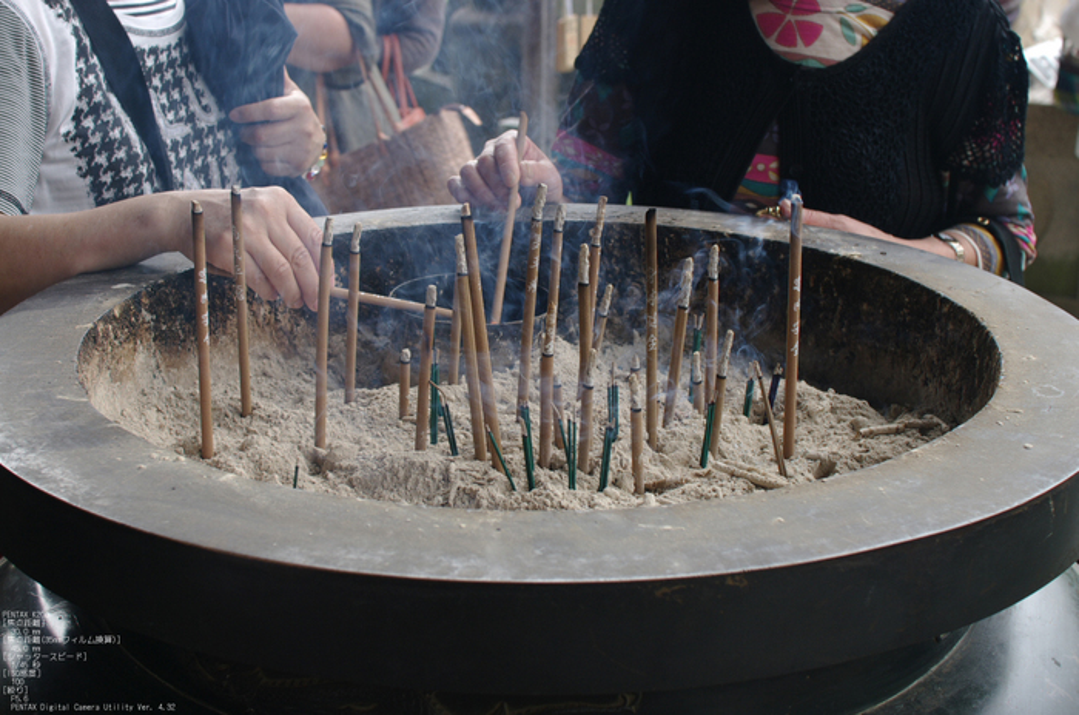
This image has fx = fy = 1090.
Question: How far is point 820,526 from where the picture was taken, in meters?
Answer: 0.716 m

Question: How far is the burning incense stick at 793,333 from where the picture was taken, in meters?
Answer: 0.958 m

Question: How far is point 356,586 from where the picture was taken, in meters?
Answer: 0.674 m

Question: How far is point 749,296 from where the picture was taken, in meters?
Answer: 1.335 m

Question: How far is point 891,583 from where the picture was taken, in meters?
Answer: 0.702 m

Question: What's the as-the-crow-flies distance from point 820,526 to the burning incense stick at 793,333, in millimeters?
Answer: 278 mm

